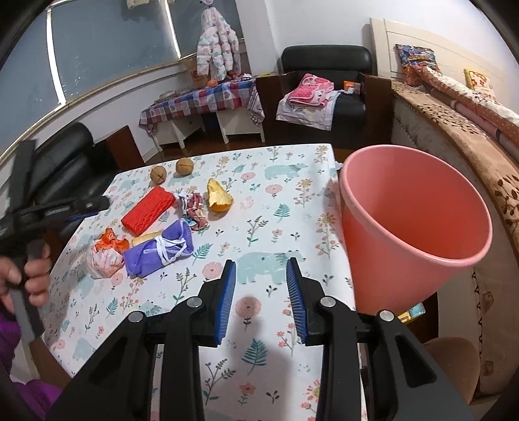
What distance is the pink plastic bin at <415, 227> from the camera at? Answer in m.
0.282 meters
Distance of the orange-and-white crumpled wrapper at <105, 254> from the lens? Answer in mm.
192 millimeters
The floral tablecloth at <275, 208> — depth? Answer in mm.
251 millimeters
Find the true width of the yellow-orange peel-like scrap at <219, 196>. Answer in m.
0.031 meters
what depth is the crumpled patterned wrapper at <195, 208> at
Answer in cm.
25.5 centimeters
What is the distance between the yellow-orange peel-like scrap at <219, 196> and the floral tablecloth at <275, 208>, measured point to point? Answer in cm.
8.3 centimeters
